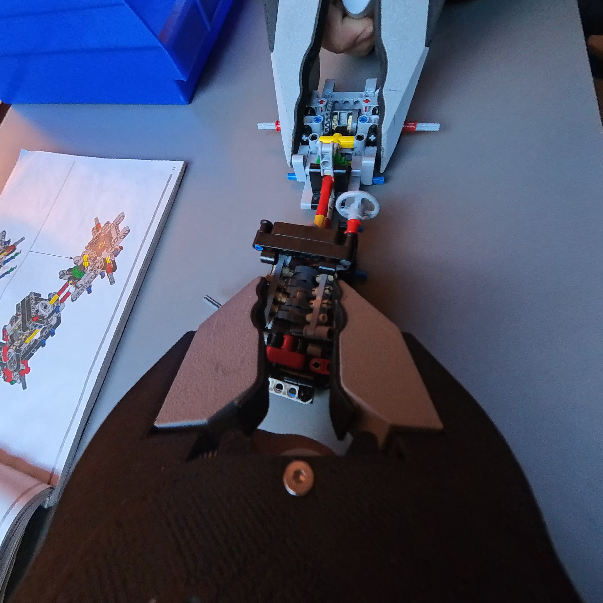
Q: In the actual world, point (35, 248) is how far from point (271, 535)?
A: about 31.4 cm
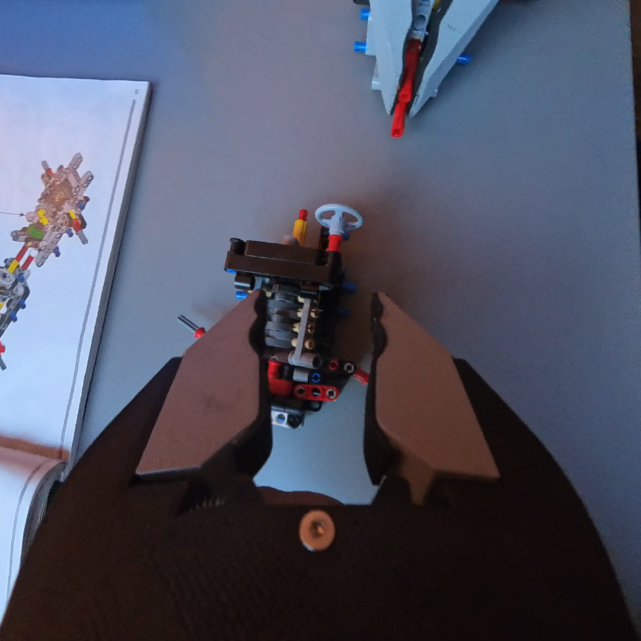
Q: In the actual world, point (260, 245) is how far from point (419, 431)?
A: about 10.9 cm
